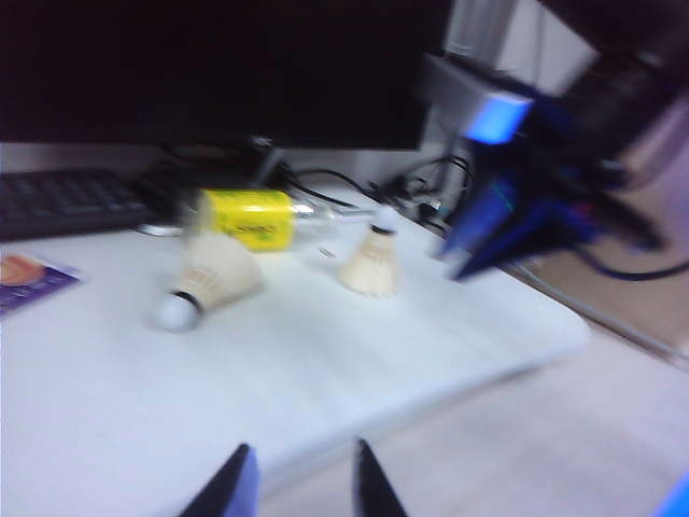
Q1. Which has the larger depth value, point <534, 331> or point <459, 430>?
A1. Point <534, 331>.

Q2. Given point <303, 124> and point <321, 287>, return the one farther from the camera.
A2. Point <303, 124>.

Q3. Point <24, 485> further away than point <139, 66>?
A3. No.

Q4. How far away from the viewer does point <19, 53> sit? Roughly is fine.
A4. 0.41 m.

